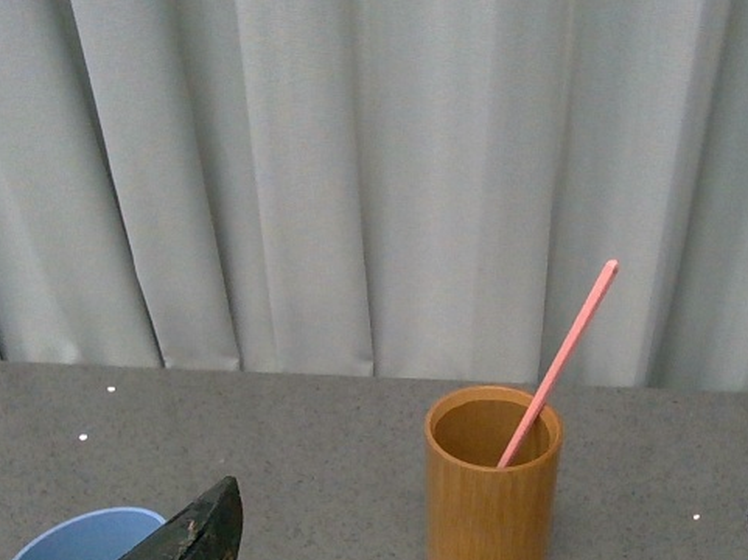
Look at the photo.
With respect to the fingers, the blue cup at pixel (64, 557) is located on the left.
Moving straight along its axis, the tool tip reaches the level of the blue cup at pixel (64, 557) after 144 millimeters.
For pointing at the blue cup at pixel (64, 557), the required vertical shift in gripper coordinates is down.
